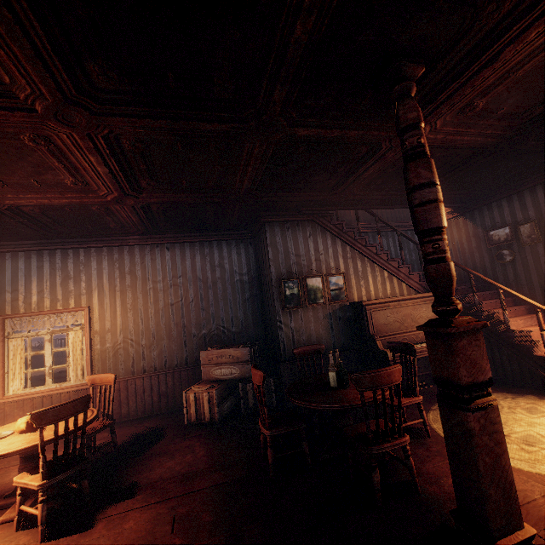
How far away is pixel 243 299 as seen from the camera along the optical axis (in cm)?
674

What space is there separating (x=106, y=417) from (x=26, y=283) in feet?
11.6

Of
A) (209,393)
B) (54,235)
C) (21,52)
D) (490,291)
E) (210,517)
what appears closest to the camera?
(21,52)

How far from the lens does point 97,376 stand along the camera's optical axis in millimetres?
4461

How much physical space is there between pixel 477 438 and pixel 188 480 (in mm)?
3127

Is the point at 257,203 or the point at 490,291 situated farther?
the point at 490,291

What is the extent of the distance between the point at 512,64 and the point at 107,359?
7.67 meters

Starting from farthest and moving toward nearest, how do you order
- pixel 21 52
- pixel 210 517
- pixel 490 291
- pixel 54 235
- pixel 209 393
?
pixel 490 291
pixel 54 235
pixel 209 393
pixel 210 517
pixel 21 52

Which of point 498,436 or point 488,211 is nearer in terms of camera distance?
point 498,436

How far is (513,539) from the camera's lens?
185 cm

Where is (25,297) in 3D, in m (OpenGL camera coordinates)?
(-5.09, -0.52, -5.62)

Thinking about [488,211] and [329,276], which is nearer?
[329,276]

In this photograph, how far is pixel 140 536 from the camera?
8.38 ft

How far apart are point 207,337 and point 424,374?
15.5 ft

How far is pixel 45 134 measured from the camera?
8.99 ft

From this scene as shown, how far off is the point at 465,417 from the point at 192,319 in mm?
5478

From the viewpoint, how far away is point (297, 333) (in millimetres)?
5629

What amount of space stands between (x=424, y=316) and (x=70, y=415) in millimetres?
6145

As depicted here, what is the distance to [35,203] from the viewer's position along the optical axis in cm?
412

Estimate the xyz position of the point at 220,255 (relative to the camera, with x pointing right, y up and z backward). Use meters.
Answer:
(-1.28, 0.41, -6.77)

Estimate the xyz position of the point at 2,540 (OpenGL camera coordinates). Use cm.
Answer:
(-269, -267, -272)

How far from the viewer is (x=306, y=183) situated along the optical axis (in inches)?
182

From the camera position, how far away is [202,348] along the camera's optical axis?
6324 millimetres
